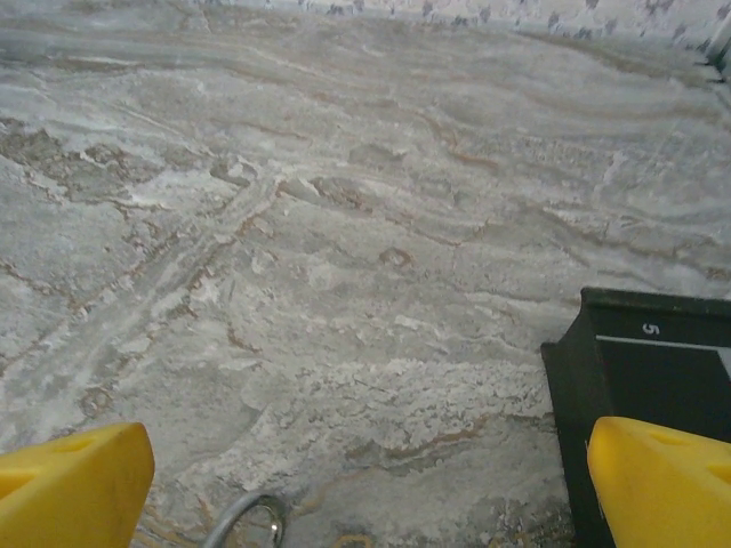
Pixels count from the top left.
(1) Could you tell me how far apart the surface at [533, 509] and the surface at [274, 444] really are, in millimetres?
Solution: 92 mm
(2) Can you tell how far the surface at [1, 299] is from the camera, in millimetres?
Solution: 188 mm
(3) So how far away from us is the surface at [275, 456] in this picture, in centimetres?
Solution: 16 cm
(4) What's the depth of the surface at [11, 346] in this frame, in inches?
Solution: 7 in
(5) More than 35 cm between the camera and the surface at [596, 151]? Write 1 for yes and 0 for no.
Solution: 0
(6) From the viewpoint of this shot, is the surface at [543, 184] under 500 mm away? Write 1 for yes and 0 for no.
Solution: 1
